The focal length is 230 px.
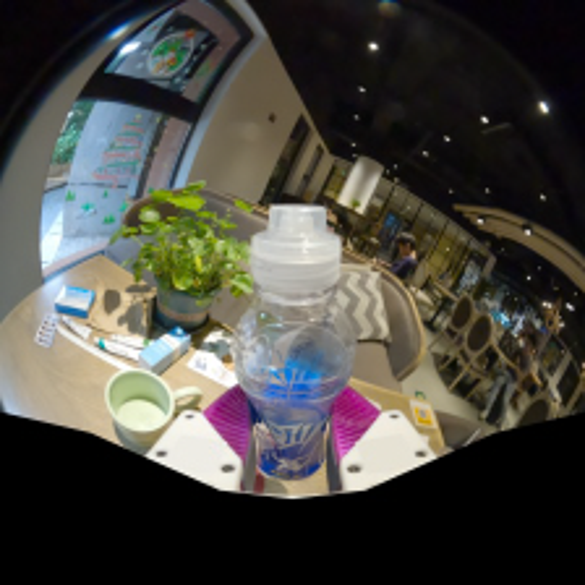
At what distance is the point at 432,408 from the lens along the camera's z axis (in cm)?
55.9

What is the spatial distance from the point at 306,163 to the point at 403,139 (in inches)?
82.53

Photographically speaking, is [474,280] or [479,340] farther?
[474,280]

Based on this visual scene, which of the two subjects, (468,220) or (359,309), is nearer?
(359,309)

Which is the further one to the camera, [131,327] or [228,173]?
[228,173]

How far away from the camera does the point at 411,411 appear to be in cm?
52.4

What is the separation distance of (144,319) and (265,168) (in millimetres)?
2941

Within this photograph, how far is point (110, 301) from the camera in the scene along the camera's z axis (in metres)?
0.369

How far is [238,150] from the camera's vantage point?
75.50 inches

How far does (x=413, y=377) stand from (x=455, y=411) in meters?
0.755

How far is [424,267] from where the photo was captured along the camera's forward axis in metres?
3.417

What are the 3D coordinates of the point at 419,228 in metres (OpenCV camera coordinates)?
(3.415, -1.711, 5.389)

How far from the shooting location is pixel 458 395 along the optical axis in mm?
2102

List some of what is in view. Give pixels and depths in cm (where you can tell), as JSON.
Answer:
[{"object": "green cup", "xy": [139, 403], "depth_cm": 26.7}, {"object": "water bottle", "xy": [293, 353]}, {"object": "table", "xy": [79, 366]}]

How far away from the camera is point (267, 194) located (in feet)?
12.696

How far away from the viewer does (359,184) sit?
449.1 cm

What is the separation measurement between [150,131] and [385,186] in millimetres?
5713

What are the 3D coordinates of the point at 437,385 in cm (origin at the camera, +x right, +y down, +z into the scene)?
(172.2, 112.8, 215.9)
